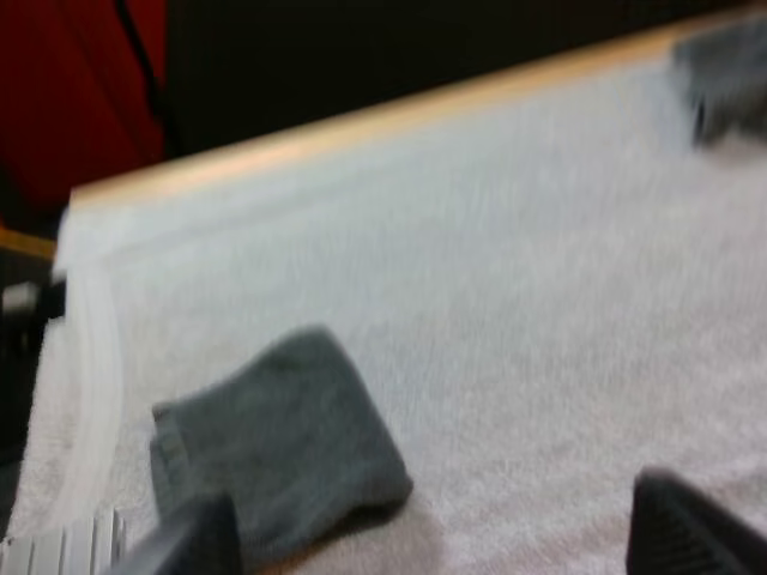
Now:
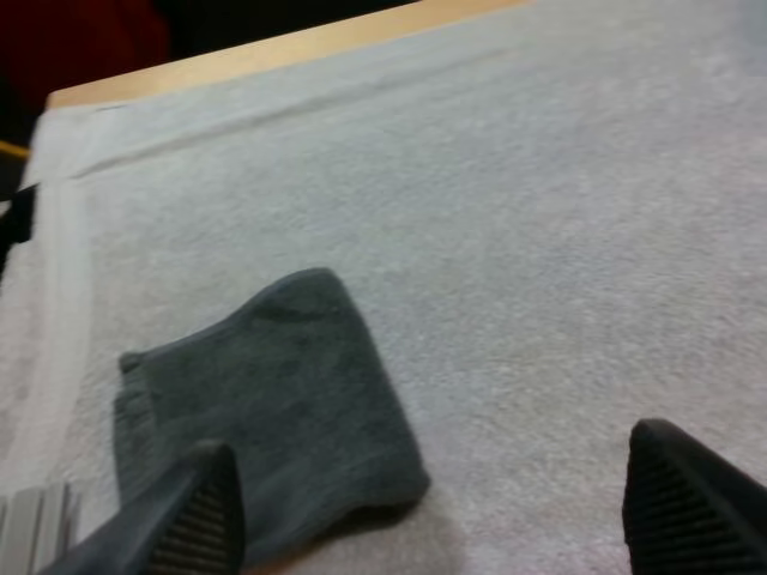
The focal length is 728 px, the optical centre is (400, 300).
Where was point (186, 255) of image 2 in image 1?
[201, 323]
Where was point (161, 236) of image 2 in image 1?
[178, 309]
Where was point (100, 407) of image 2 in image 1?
[137, 450]
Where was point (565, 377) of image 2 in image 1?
[516, 399]
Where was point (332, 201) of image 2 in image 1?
[321, 273]
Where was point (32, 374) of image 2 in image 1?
[75, 428]
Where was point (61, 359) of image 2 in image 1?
[99, 414]
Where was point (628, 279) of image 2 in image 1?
[563, 321]
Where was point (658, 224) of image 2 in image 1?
[585, 277]
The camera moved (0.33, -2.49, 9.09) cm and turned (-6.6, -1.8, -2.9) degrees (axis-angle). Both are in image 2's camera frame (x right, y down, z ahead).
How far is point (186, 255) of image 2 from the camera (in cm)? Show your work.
In image 1: (201, 323)
Lens distortion: small
Without the rotation = (201, 323) rotated by (6.6, 1.8, 2.9) degrees = (226, 230)
Shift in x = 226 − 186 = 40 px
Pixels from centre = 226 − 400 = -174 px
Depth = (focal length × move right − pixels from centre × move ahead) ÷ shift = (728 × 0.33 − (-174) × 9.09) ÷ 40 = (240.24 − (-1581.66)) ÷ 40 = 1821.9 ÷ 40 = 45.5 cm
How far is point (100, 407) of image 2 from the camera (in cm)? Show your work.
In image 1: (137, 450)
Lens distortion: small
Without the rotation = (137, 450) rotated by (6.6, 1.8, 2.9) degrees = (162, 351)
Shift in x = 162 − 100 = 62 px
Pixels from centre = 162 − 400 = -238 px
Depth = (focal length × move right − pixels from centre × move ahead) ÷ shift = (728 × 0.33 − (-238) × 9.09) ÷ 62 = (240.24 − (-2163.42)) ÷ 62 = 2403.66 ÷ 62 = 38.8 cm
